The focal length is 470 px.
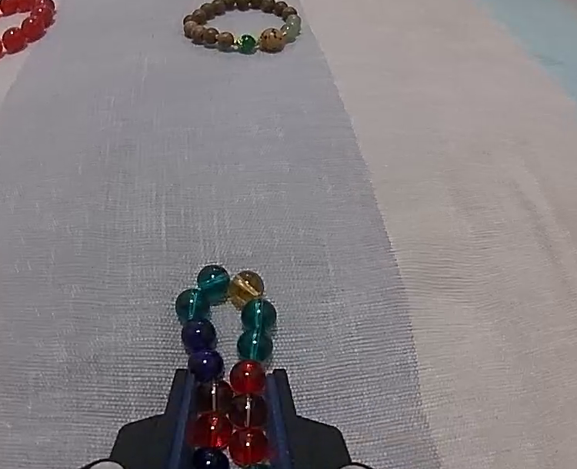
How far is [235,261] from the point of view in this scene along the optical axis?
0.143 meters

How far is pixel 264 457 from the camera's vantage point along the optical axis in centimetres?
10.3

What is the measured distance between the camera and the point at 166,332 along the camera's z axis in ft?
0.411

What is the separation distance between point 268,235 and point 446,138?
96 millimetres

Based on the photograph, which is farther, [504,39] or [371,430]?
[504,39]

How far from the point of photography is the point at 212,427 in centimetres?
10.5

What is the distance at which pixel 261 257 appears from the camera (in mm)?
145

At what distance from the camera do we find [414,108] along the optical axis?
8.00 inches

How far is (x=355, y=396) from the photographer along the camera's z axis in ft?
0.396

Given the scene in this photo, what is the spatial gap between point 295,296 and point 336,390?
0.031 meters

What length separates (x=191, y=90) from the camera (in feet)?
0.633

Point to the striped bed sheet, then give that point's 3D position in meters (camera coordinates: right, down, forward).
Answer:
(492,200), at (0.080, -0.014, 0.173)

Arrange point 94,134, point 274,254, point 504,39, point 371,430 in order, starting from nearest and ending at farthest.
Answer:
point 371,430, point 274,254, point 94,134, point 504,39

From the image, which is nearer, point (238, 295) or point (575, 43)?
point (238, 295)

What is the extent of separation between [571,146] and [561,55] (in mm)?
120

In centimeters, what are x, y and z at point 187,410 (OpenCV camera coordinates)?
(-2.1, 3.6, 9.2)

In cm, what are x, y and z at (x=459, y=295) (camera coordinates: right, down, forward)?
(5.5, 1.9, 14.4)

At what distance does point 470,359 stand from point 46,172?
15.6cm

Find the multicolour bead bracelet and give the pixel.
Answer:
(227, 407)
